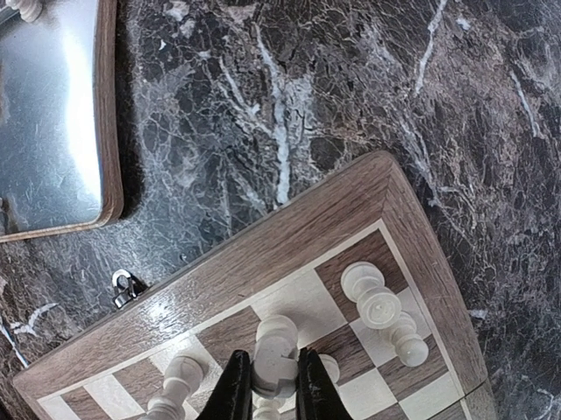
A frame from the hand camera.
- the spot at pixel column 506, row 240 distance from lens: 13.8 centimetres
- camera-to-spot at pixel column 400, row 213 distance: 11.5 centimetres
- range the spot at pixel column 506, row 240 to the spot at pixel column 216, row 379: 17.5 centimetres
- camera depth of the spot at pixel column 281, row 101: 13.6 centimetres
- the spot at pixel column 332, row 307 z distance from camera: 12.0 centimetres
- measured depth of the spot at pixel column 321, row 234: 11.7 centimetres
